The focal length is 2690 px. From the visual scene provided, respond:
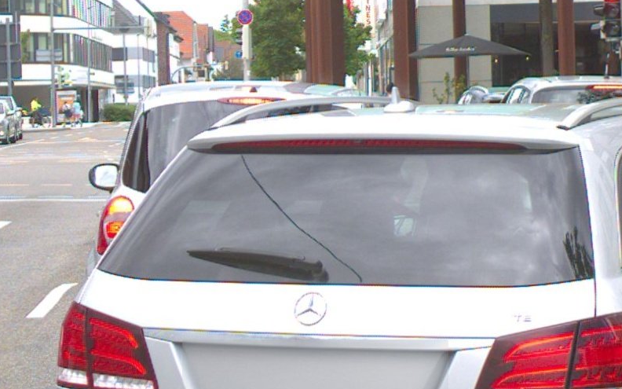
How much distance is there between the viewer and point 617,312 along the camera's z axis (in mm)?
6561

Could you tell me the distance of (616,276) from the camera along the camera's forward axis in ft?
21.7

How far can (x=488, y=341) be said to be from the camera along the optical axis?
657 cm

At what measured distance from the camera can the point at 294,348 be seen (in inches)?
268

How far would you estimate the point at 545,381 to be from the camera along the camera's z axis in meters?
6.55

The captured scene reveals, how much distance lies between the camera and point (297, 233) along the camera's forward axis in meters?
6.84

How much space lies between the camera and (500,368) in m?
6.52

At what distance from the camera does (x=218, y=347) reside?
6864 millimetres

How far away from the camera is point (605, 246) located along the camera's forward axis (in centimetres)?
666
